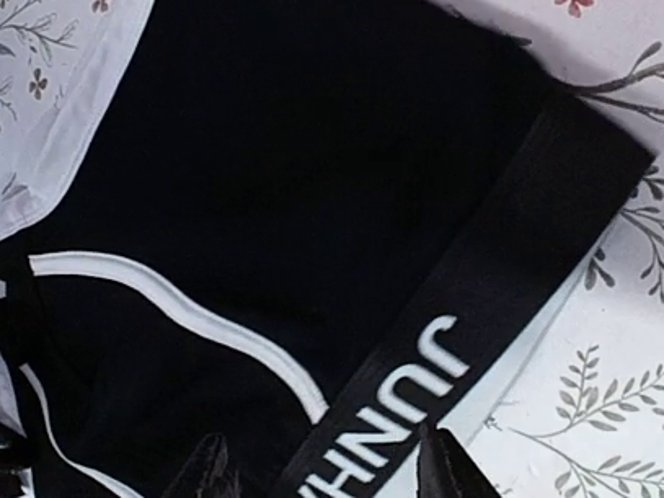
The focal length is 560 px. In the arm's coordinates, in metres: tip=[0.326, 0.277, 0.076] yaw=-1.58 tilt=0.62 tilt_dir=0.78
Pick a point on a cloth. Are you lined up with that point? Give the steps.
Cloth: pixel (343, 208)
Where the gripper would land, going straight down: (425, 353)
Gap right in the picture ≈ -0.025 m
Gap up in the picture ≈ 0.041 m
Picture right, in the arm's axes = (cos(yaw), sin(yaw)) = (cos(-1.58), sin(-1.58)) = (-0.009, -1.000)
Picture up, in the arm's axes = (-sin(yaw), cos(yaw)) = (1.000, -0.009)
Move = gap right × picture right + gap up × picture up = -0.025 × (-0.009, -1.000) + 0.041 × (1.000, -0.009) = (0.041, 0.025) m
Target = tip + move = (0.326, 0.277) + (0.041, 0.025) = (0.367, 0.302) m
Distance to move = √(0.041² + 0.025²) = 0.048 m
Lined up (within 0.02 m)? 0.048 ≥ 0.02, so no
